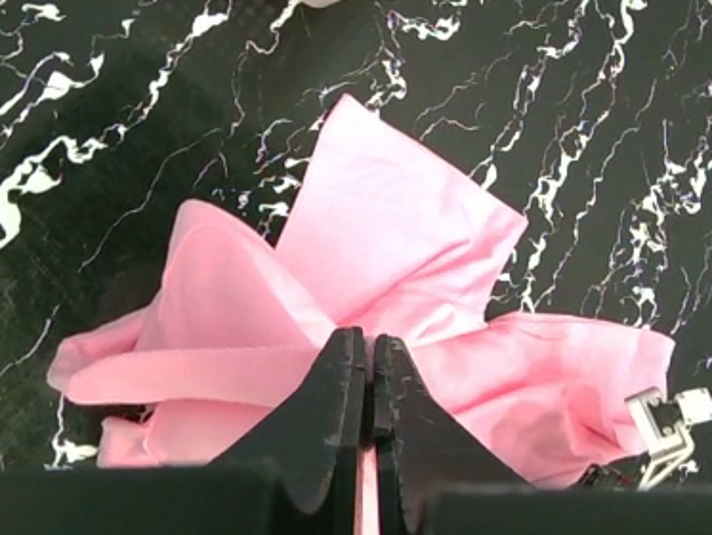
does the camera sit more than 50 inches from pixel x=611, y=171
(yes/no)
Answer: No
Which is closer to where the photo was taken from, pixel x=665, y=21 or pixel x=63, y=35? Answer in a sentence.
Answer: Looking at pixel x=665, y=21 and pixel x=63, y=35, the camera sits closer to pixel x=63, y=35.
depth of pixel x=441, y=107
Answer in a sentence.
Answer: Looking through the camera, pixel x=441, y=107 is about 22.8 inches away.
